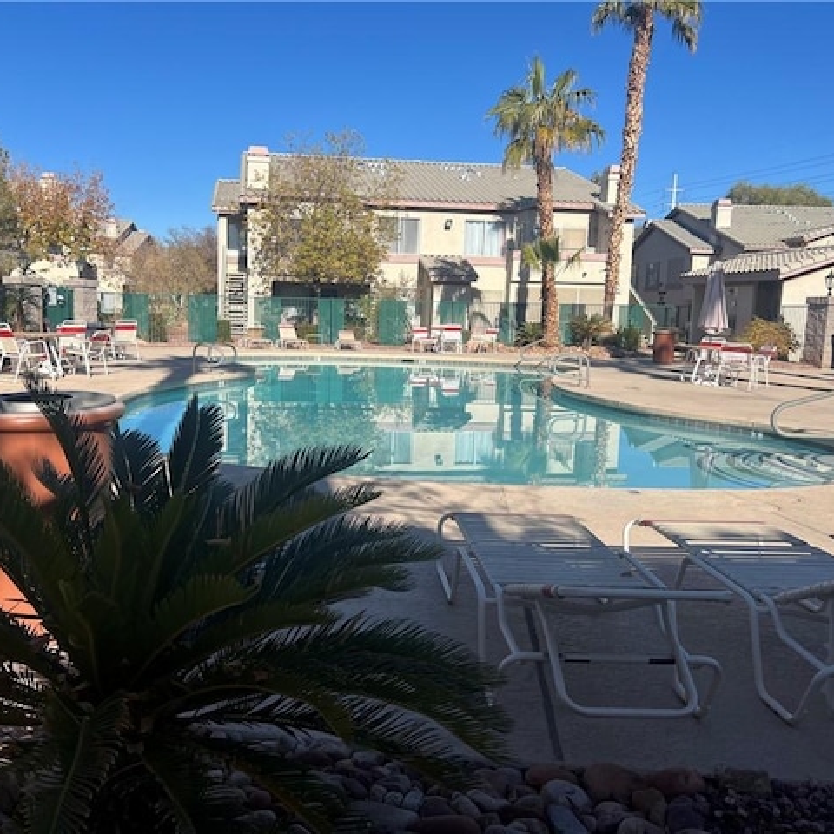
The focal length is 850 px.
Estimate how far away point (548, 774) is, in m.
3.045
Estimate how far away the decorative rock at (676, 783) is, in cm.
296.7
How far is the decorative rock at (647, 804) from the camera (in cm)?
285.6
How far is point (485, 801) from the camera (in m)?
2.893
